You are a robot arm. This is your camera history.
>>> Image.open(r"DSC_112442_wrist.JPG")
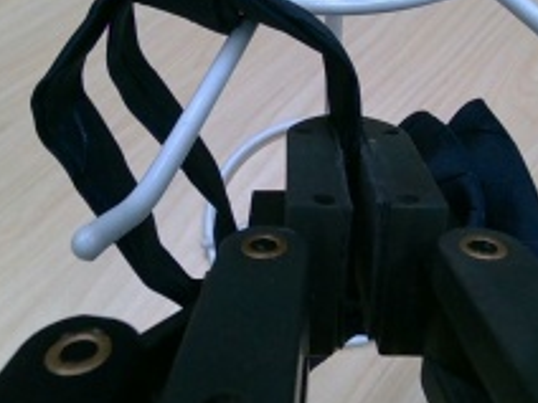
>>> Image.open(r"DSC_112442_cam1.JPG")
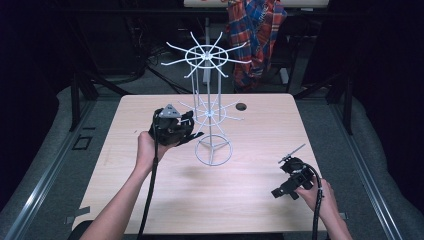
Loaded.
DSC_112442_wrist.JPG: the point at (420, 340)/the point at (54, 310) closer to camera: the point at (420, 340)
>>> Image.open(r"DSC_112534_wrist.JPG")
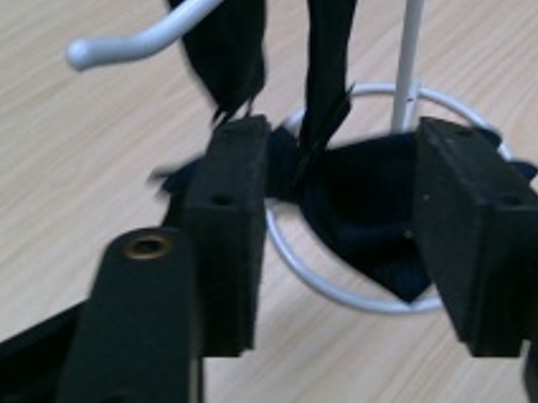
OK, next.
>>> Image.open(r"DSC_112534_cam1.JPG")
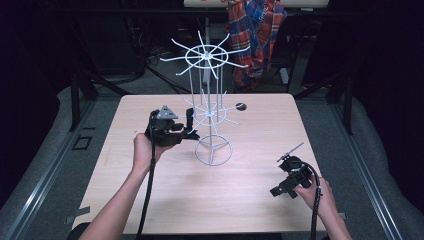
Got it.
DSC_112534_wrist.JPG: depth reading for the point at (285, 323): 26.6 centimetres
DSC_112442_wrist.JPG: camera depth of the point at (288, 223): 8.6 centimetres
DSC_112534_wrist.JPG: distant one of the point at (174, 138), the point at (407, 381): the point at (174, 138)
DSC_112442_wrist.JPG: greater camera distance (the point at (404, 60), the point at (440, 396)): the point at (404, 60)
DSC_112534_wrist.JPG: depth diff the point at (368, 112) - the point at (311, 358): 5.9 centimetres
